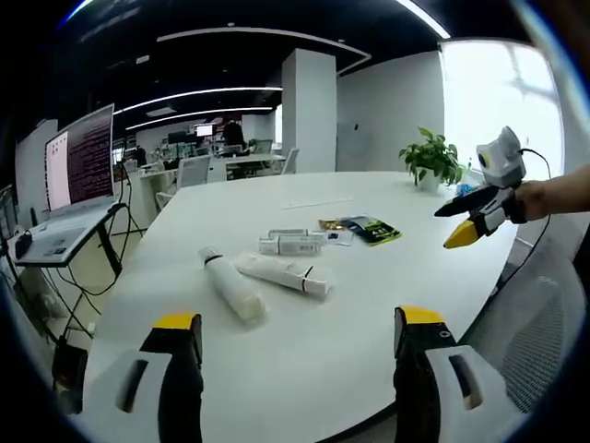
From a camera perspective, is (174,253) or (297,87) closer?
(174,253)

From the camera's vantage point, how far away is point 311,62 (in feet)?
8.060

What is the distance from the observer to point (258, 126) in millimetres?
5964

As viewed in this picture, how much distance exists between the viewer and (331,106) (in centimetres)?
291.1

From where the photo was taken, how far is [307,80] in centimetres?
258.7

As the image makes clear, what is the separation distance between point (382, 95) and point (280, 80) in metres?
2.781

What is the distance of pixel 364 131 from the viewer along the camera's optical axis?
3.282 m

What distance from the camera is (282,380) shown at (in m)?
0.156

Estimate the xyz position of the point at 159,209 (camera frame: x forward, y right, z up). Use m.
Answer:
(2.267, -2.000, 0.158)

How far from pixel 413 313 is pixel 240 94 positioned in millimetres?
6565

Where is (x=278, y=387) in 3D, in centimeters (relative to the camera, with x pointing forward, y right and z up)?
(14.8, -2.1, -17.4)

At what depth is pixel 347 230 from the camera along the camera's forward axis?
47.9 cm

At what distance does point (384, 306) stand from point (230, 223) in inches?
17.47

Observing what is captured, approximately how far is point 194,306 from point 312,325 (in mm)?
179

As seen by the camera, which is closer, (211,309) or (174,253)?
(211,309)

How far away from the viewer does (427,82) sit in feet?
5.853
